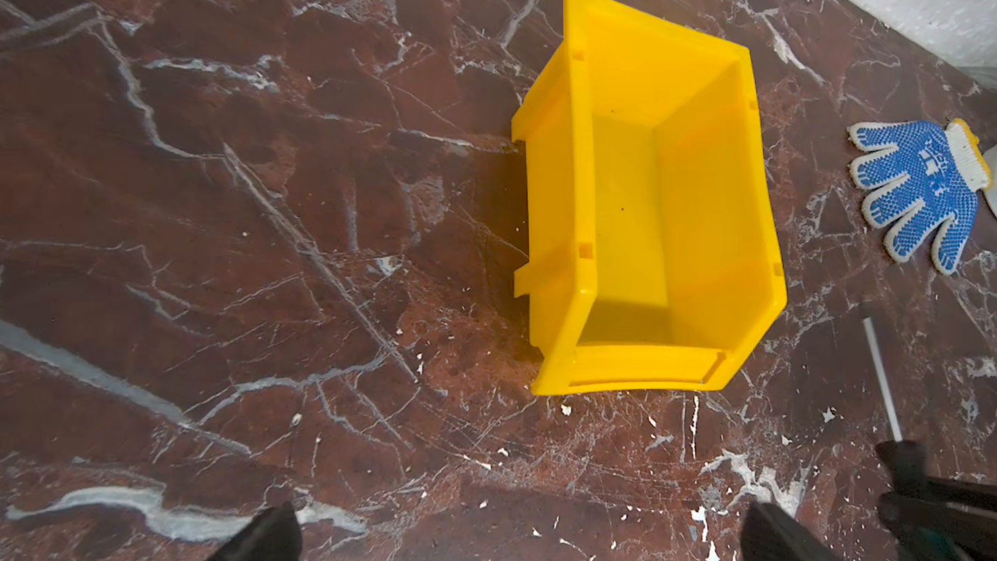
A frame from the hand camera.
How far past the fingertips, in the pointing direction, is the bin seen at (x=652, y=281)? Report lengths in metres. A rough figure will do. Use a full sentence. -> Along the gripper's pointing direction, the bin seen at (x=652, y=281) lies ahead of the fingertips by 0.20 metres.
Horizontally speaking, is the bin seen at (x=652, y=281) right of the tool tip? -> yes
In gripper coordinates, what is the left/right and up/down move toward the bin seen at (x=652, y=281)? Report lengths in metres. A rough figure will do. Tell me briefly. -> The gripper should go 0.09 metres right and 0.05 metres down.
